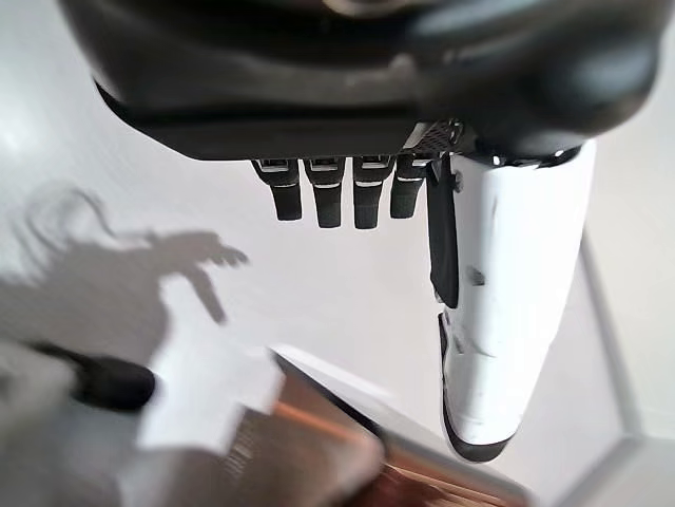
Pixel <634, 274> appears at a camera distance of 1017 millimetres.
The range offset of pixel <370, 280> beyond pixel <96, 318> is 244 millimetres.
Looking through the camera, pixel <18, 278> is about 389 millimetres away.
The actual distance between pixel <96, 318> and pixel <634, 274> is close to 1318 millimetres.
The depth of pixel <211, 488> is 454 millimetres.
The distance between the lens and pixel <101, 126> is 460 millimetres.
The distance of pixel <370, 280> from pixel <101, 126> is about 489 millimetres.
